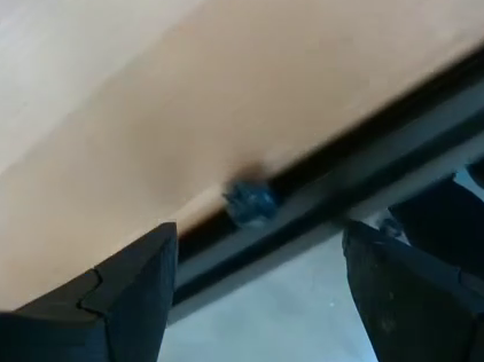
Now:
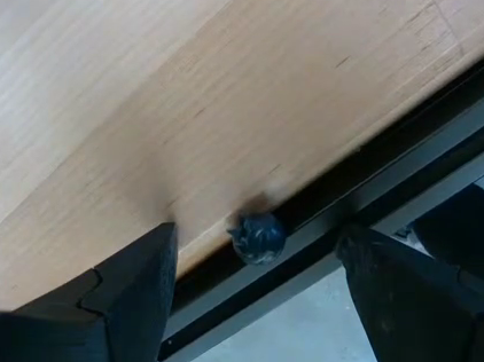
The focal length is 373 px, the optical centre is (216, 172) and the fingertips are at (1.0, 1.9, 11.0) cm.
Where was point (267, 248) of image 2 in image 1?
[260, 213]
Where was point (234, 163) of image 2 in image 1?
[233, 131]
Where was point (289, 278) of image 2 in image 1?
[277, 246]
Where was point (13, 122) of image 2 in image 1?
[24, 72]
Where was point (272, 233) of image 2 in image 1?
[265, 198]
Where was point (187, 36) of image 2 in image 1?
out of view
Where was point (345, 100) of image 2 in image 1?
[347, 77]
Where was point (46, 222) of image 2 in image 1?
[46, 176]
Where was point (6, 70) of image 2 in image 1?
[19, 22]
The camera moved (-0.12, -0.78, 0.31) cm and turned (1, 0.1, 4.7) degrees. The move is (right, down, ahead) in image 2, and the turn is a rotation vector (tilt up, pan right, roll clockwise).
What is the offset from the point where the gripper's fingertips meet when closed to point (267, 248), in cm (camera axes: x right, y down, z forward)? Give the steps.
In image 1: (260, 213)
Lens distortion: small
Corrected for the turn = (260, 213) rotated by (-1, -0.1, -4.7) degrees = (263, 216)
Shift in y = 216 - 248 = -32 px
Pixels from centre = 216 - 172 = 44 px
Depth = (focal length · move down - pixels from centre · move ahead) / shift = (373 · (-0.78) - 44 · 0.31) / (-32) = (-290.94 - 13.64) / (-32) = -304.58 / (-32) = 9.5 cm
Right of the camera = (x - centre x) · depth / focal length = (267 - 216) · 9.5 / 373 = 1.3 cm
Down from the camera = (y - centre y) · depth / focal length = (248 - 172) · 9.5 / 373 = 1.9 cm
From the fingertips = (right, down, depth) - fingertips = (1.3, 1.9, 9.5) - (1.0, 1.9, 11.0) = (0.3, 0.0, -1.5) cm
Between the fingers? yes
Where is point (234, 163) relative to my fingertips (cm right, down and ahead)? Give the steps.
In image 1: (233, 131)
Lens distortion: small
Corrected for the turn = (233, 131) rotated by (-1, -0.1, -4.7) degrees = (229, 136)
Shift in y = 136 - 163 = -27 px
Pixels from centre = 136 - 172 = -36 px
Depth = (focal length · move down - pixels from centre · move ahead) / shift = (373 · (-0.78) - (-36) · 0.31) / (-27) = (-290.94 - (-11.16)) / (-27) = -279.78 / (-27) = 10.4 cm
Right of the camera = (x - centre x) · depth / focal length = (234 - 216) · 10.4 / 373 = 0.5 cm
Down from the camera = (y - centre y) · depth / focal length = (163 - 172) · 10.4 / 373 = -0.3 cm
From the fingertips = (right, down, depth) - fingertips = (0.5, -0.3, 10.4) - (1.0, 1.9, 11.0) = (-0.5, -2.2, -0.6) cm
Between the fingers? no
